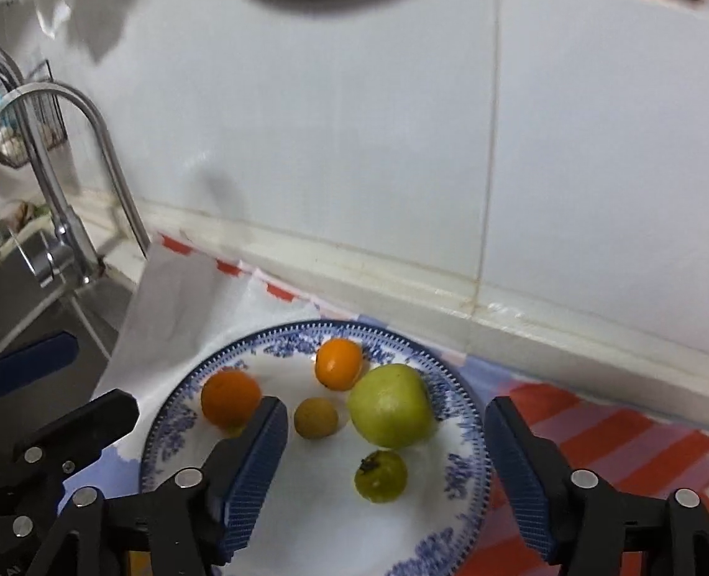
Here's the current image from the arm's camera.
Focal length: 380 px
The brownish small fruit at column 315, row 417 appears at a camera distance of 219 millimeters.
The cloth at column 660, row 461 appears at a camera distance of 167 millimeters.
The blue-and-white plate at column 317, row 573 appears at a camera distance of 158 millimeters.
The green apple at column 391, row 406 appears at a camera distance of 194 millimeters.
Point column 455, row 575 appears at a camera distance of 151 millimeters.
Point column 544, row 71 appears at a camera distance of 140 millimeters.
